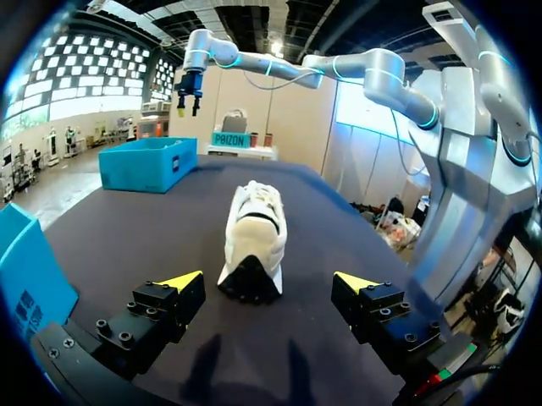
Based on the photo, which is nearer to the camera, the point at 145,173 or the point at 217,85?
the point at 145,173

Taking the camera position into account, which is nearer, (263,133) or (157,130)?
(263,133)

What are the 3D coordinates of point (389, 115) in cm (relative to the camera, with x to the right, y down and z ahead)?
(127.1, -96.9, 139.0)

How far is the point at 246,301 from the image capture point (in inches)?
8.87

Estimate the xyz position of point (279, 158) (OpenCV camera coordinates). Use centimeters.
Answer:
(13.8, -64.5, 231.7)

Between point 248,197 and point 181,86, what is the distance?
1.879 feet

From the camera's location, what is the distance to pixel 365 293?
0.225 feet

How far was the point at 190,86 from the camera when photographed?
1.647 feet

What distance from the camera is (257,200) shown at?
0.24 metres

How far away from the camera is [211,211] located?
0.44 meters

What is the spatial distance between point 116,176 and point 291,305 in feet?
2.09

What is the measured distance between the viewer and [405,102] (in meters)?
0.34

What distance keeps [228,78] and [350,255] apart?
2.57 m

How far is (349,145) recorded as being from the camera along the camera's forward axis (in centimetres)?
212.0

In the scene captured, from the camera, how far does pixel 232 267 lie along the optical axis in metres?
0.21

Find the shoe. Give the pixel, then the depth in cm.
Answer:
(251, 233), 19.3 cm

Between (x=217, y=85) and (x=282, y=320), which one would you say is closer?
(x=282, y=320)

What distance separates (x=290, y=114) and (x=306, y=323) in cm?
228.7
